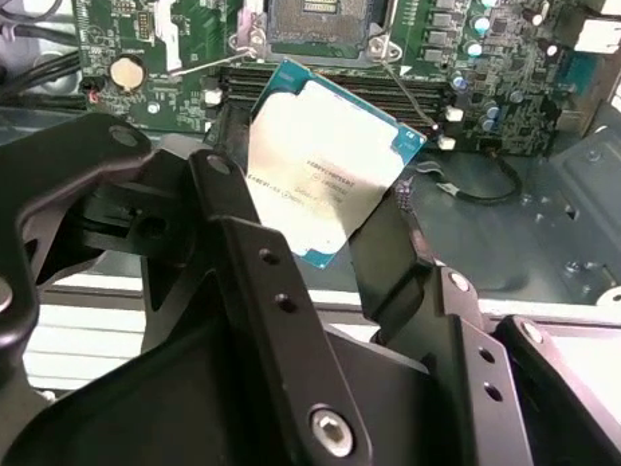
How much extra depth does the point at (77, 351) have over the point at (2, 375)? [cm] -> 18
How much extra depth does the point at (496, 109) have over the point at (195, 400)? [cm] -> 27
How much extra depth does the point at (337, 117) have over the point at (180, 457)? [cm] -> 8
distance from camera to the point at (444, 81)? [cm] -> 33
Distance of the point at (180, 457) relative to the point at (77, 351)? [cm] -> 21
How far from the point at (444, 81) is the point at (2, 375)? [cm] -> 31
